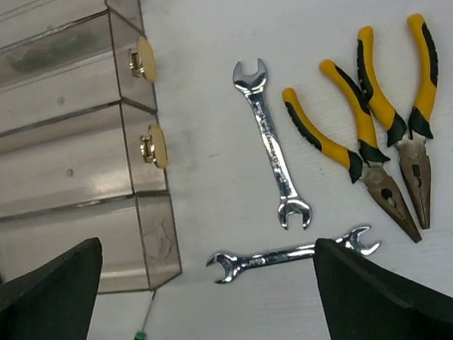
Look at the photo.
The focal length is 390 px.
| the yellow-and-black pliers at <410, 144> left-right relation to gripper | Right |
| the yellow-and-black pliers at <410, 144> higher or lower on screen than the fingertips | Higher |
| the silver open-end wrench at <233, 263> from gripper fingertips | 210 mm |
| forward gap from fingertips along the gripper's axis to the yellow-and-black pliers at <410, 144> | 141 mm |
